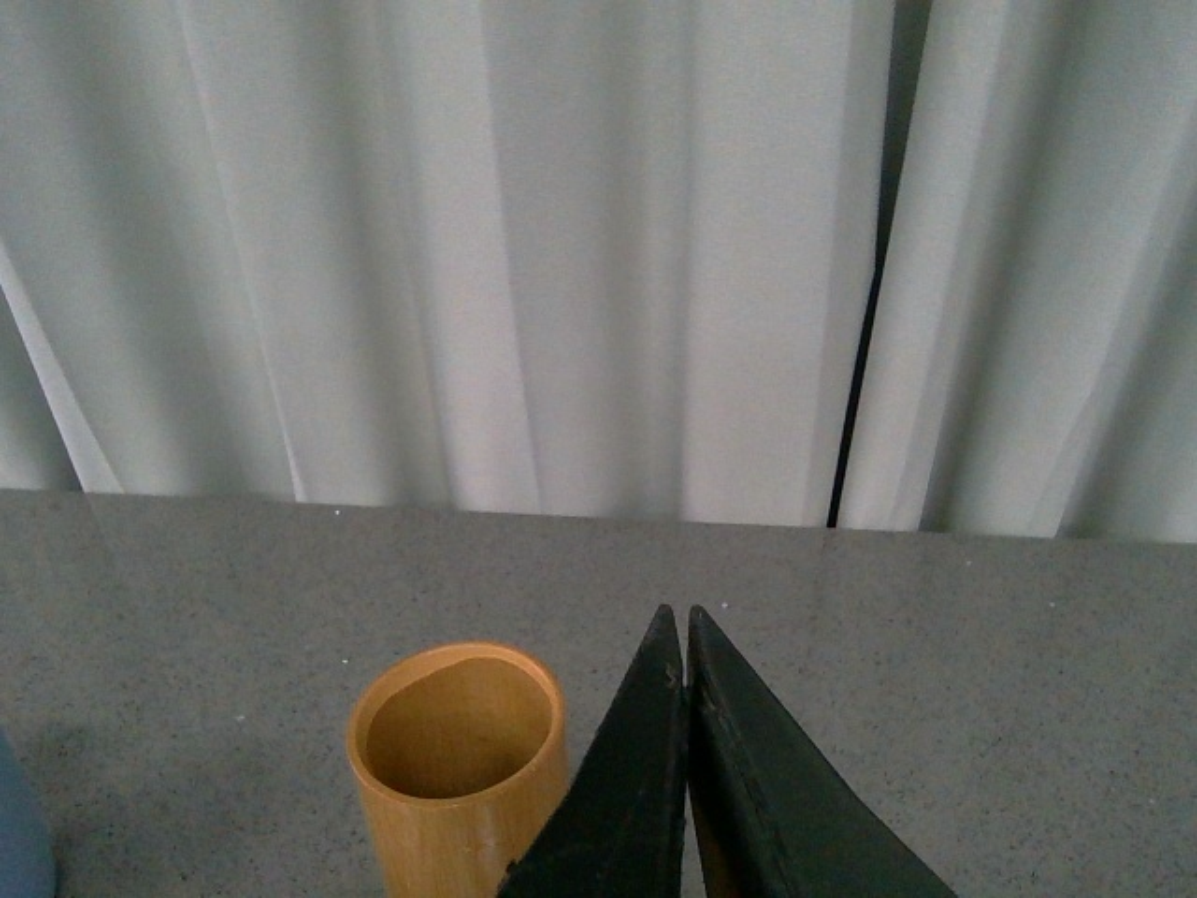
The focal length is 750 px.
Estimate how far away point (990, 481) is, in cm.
60.2
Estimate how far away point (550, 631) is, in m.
0.514
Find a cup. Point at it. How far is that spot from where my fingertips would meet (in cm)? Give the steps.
Where the fingertips would meet: pixel (658, 626), depth ≈ 10.0 cm
Cup: pixel (455, 738), depth ≈ 33.1 cm
Ahead = object depth - fingertip depth = 33.1 - 10.0 = 23.1 cm
Right of the fingertips ≈ -7.3 cm
Down from the fingertips ≈ 10.2 cm
Distance = √(ahead² + right² + down²) = √(23.1² + (-7.3)² + 10.2²) = 26.3 cm
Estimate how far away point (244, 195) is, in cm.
51.5
